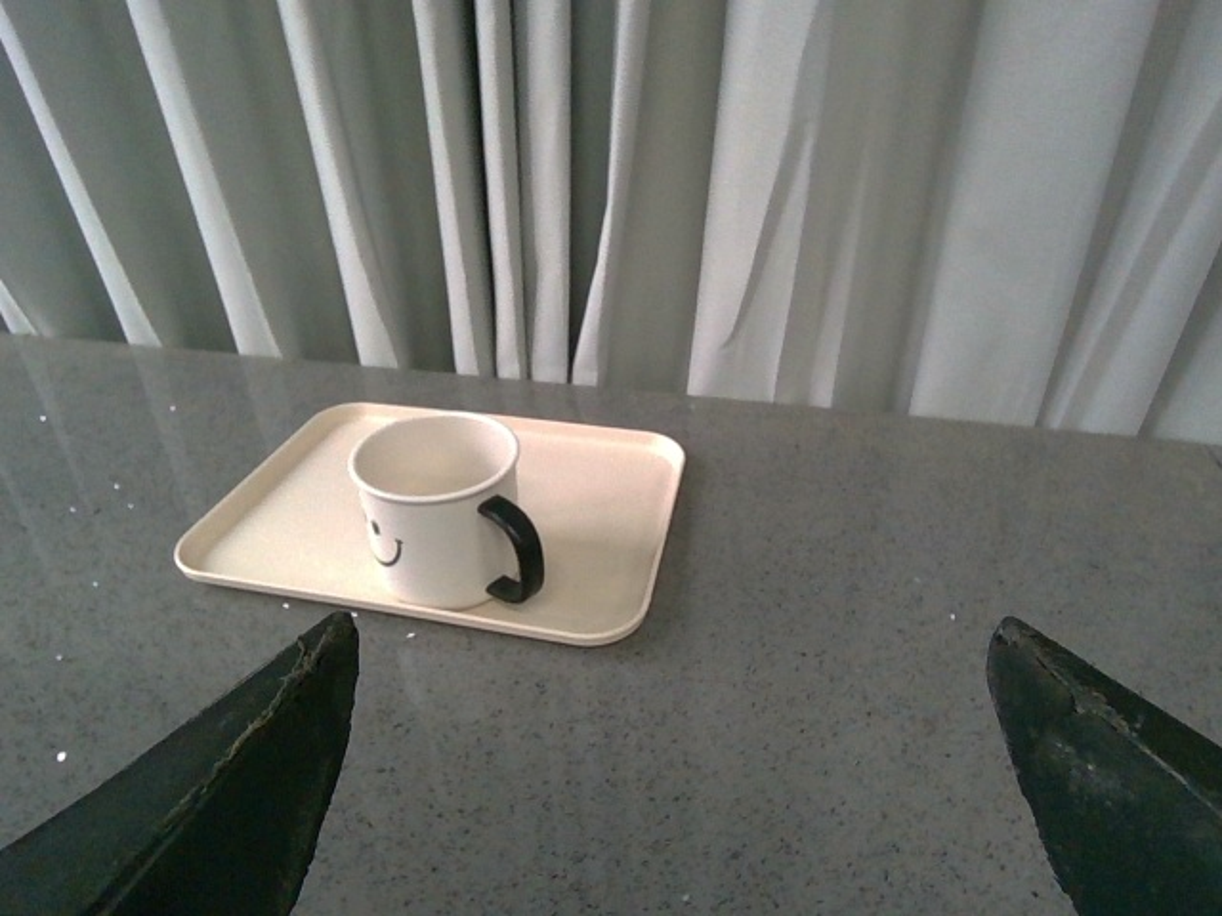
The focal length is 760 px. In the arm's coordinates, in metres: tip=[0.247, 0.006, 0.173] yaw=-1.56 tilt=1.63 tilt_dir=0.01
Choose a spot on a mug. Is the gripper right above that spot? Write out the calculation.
Mug: pixel (447, 529)
Spot straight below the gripper: below the picture
Gap right in the picture ≈ -0.099 m
Gap up in the picture ≈ 0.264 m
Picture right, in the arm's axes = (cos(yaw), sin(yaw)) = (cos(-1.56), sin(-1.56)) = (0.011, -1.000)
Picture up, in the arm's axes = (-sin(yaw), cos(yaw)) = (1.000, 0.011)
Move = gap right × picture right + gap up × picture up = -0.099 × (0.011, -1.000) + 0.264 × (1.000, 0.011) = (0.263, 0.102) m
Goal = tip + move = (0.247, 0.006) + (0.263, 0.102) = (0.510, 0.108) m
Length of the move = √(0.263² + 0.102²) = 0.282 m
Lined up (within 0.02 m)? 0.282 ≥ 0.02, so no
